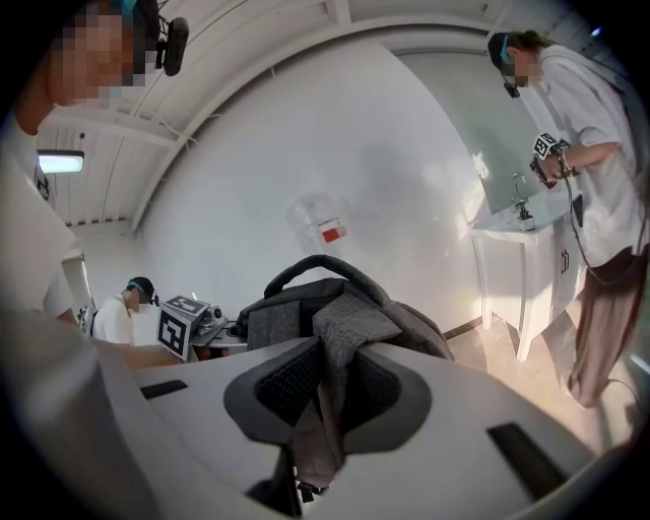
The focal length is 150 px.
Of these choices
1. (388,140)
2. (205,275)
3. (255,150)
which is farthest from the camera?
(205,275)

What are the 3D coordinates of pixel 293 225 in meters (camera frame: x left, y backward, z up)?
(0.186, -0.780, 0.182)

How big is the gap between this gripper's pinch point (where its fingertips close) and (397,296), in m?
0.999

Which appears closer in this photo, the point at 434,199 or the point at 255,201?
the point at 434,199

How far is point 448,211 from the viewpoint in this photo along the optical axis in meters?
0.804

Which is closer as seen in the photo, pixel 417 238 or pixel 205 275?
pixel 417 238

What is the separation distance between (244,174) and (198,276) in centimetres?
113.7

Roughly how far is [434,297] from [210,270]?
6.199 ft

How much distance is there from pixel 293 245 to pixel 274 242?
0.477 feet

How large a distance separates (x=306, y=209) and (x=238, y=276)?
880 millimetres

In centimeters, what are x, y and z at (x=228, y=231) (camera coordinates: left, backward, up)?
(83.4, -113.0, 24.7)

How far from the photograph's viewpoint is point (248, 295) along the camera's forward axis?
47.58 inches

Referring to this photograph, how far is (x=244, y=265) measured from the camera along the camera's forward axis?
1.158 meters

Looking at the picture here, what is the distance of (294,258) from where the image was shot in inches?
41.70

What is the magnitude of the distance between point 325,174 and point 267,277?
85.3 centimetres

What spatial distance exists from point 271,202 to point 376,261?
2.703 ft

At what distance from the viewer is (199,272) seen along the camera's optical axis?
4.273 feet

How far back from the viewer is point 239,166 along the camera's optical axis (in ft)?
3.295

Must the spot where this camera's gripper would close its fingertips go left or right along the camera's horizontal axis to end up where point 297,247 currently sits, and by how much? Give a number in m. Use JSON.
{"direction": "left", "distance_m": 0.209}

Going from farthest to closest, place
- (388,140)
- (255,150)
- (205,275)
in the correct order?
(205,275), (255,150), (388,140)

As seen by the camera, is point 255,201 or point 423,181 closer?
point 423,181

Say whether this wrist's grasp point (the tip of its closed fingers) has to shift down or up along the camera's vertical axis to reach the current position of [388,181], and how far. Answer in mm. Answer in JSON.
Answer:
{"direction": "up", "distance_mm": 543}

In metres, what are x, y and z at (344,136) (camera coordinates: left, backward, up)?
(-0.106, -0.835, 0.808)

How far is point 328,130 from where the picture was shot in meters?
0.843

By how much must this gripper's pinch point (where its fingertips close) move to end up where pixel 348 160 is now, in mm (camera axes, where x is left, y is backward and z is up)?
(-136, -759, 684)

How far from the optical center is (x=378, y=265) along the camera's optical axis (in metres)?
0.956

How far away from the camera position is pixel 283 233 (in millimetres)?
1038
